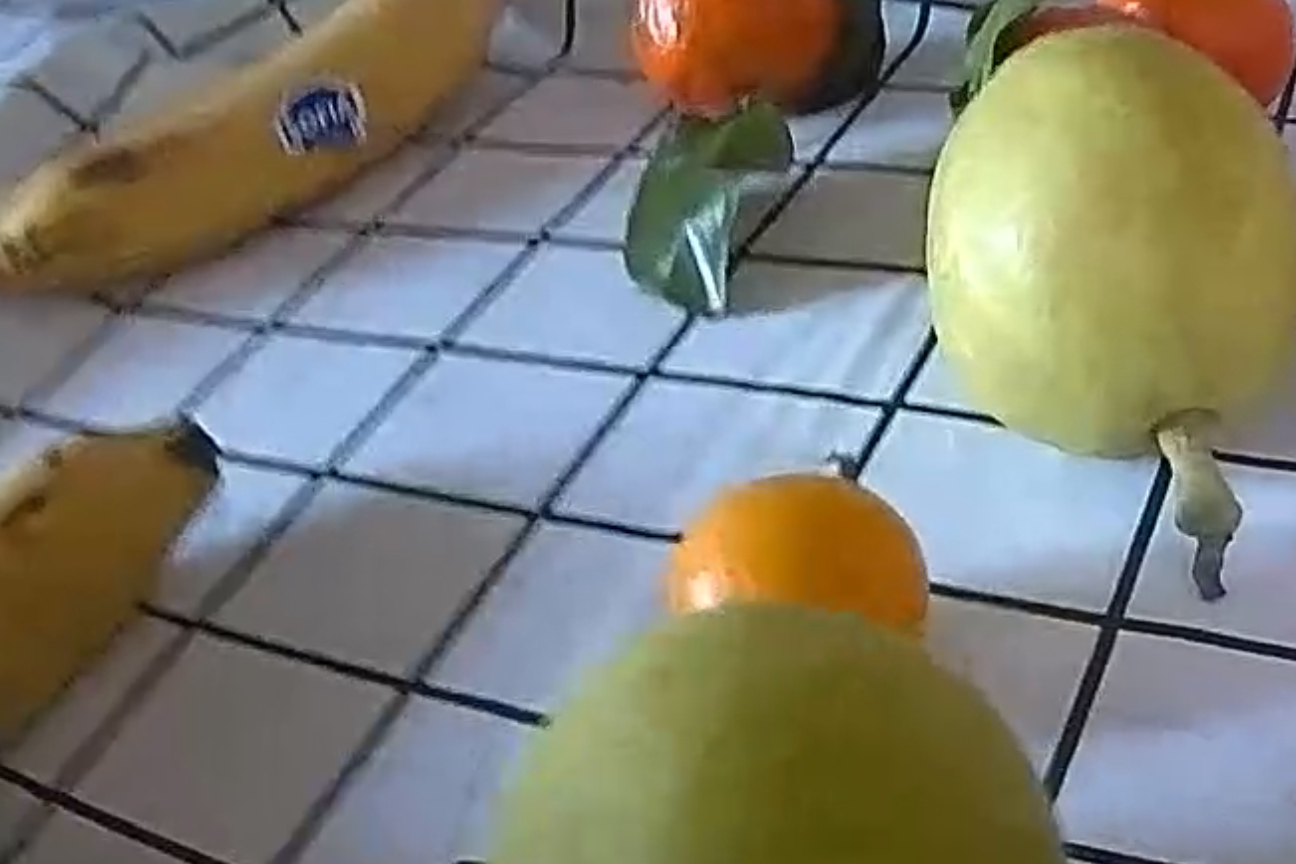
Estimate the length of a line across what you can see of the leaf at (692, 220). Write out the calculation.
Physical span ≈ 4.2 cm
Opposite edges: (658, 295), (749, 100)
Span in pixels = sqrt((749 - 658)^2 + (295 - 100)^2) = 215 px
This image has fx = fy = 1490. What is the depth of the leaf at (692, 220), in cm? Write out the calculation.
Depth = focal length * physical span / span in pixels = 1490 * 4.2 / 215 = 29.1 cm
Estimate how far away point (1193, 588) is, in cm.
20.6
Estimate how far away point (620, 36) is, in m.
0.371
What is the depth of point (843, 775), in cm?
10.6
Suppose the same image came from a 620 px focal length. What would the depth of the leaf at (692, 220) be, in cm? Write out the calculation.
Depth = focal length * physical span / span in pixels = 620 * 4.2 / 215 = 12.1 cm
